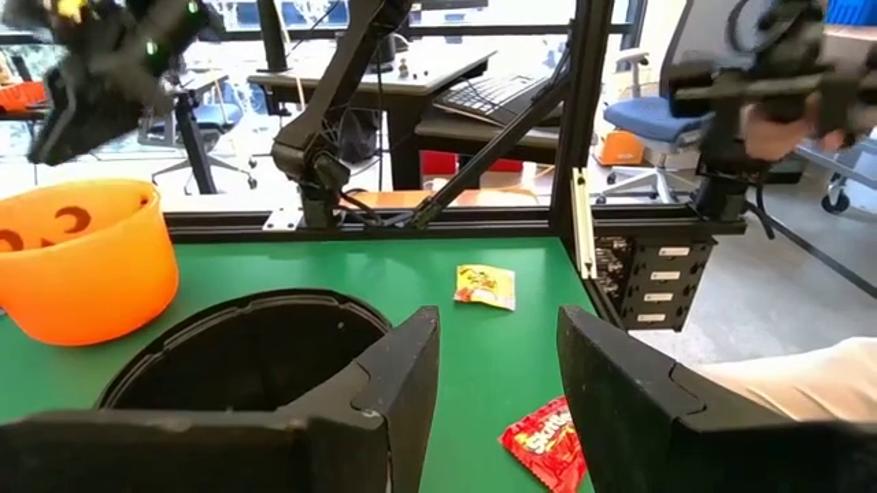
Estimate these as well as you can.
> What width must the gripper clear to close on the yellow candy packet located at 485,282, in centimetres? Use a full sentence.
The physical width of the yellow candy packet located at 485,282 comes out to 7.2 cm.
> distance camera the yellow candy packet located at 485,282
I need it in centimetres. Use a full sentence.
The photo places the yellow candy packet located at 485,282 at a depth of 54.8 cm.
